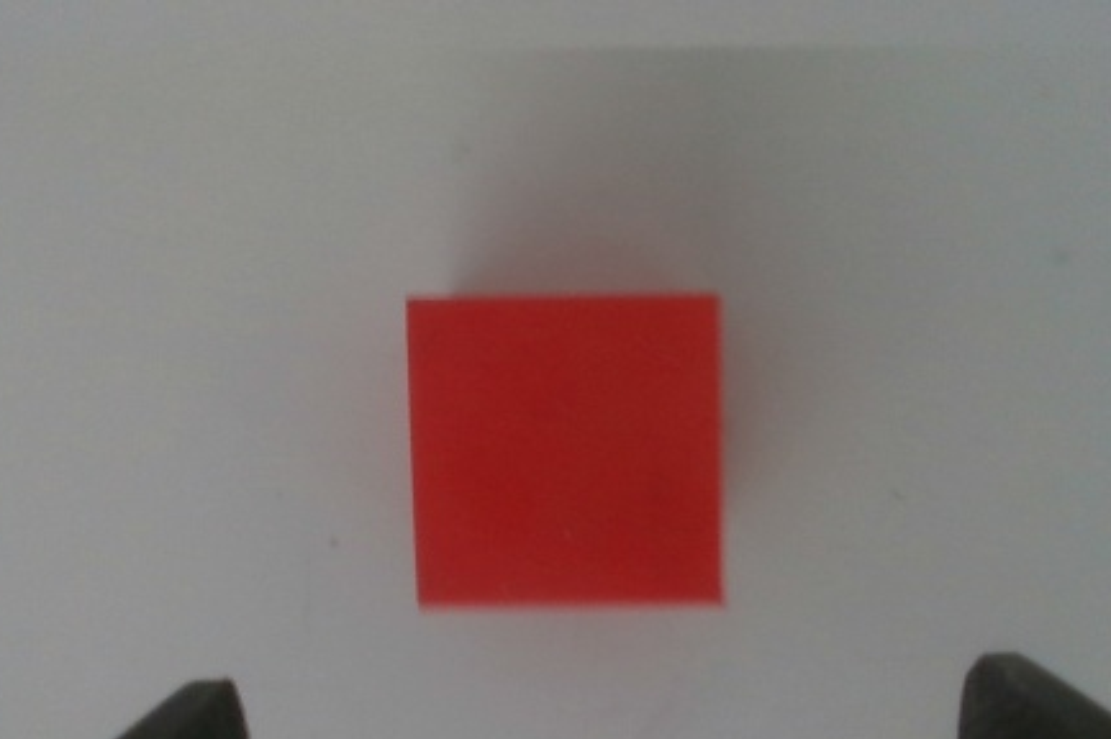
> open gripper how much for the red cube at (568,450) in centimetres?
4.8
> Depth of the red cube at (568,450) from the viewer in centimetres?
17.7
